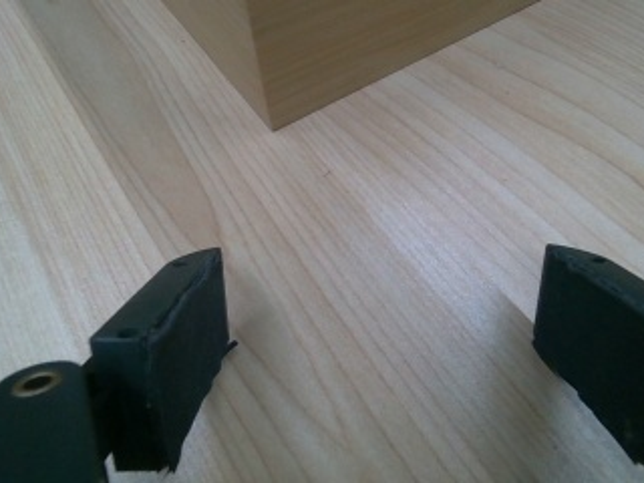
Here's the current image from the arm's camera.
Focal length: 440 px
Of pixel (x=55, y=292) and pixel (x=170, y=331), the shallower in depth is pixel (x=170, y=331).
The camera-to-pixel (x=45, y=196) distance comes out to 5 inches.
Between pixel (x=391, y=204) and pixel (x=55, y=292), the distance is 4 inches.
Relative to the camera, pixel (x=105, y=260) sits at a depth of 5 inches.
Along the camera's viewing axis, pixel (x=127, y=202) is 5 inches out.
